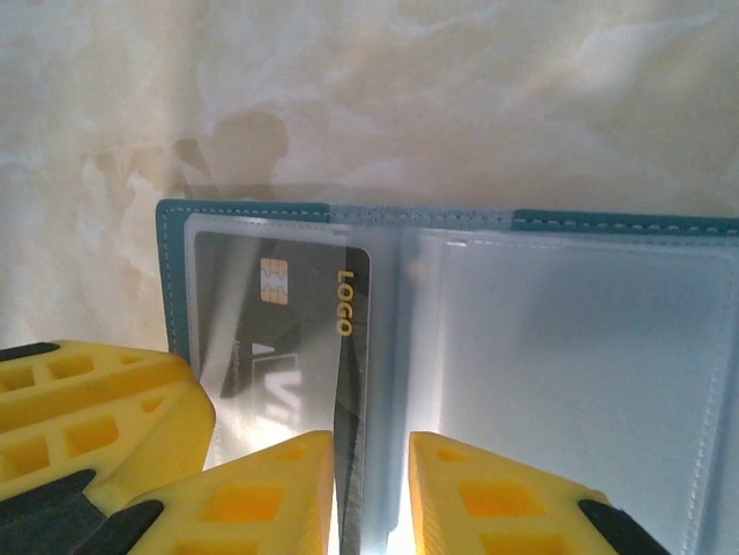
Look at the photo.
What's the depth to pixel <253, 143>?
4.9 inches
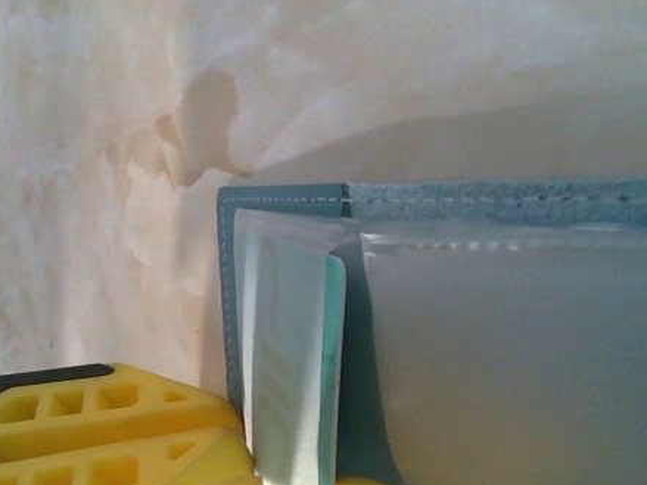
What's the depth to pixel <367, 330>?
3.4 inches
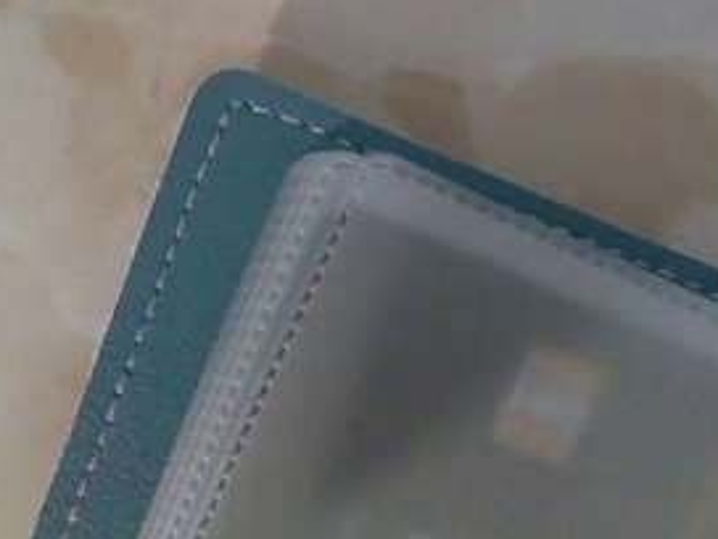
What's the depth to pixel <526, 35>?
4.5 inches
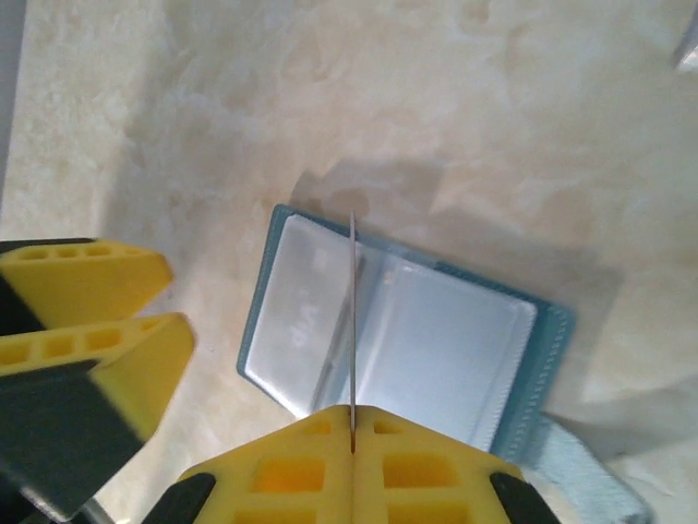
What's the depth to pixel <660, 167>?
5.6 inches
